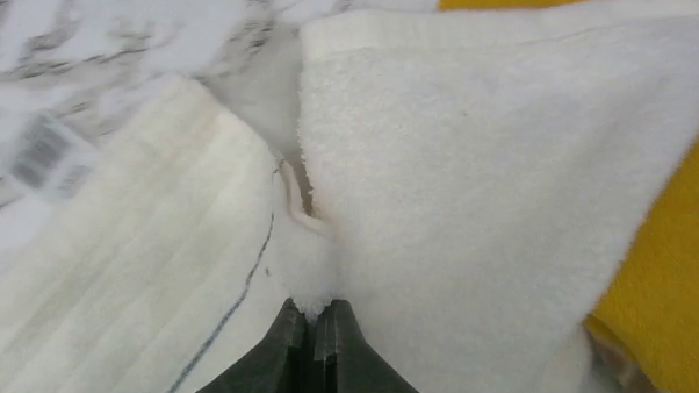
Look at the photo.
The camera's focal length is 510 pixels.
[request] Tell me how wide the small sewn label is.
[reply] 3.0 cm
[request] What's the camera's distance to the cream-white terry cloth towel @ (499, 126)?
[reply] 18.1 cm
